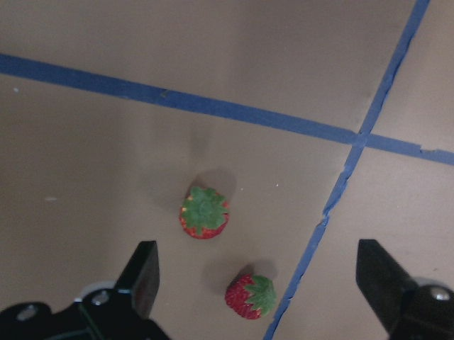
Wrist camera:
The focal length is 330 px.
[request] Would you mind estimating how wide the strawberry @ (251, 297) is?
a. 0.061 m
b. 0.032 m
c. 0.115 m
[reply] b
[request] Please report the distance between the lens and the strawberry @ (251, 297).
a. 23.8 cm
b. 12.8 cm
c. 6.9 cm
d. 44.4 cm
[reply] a
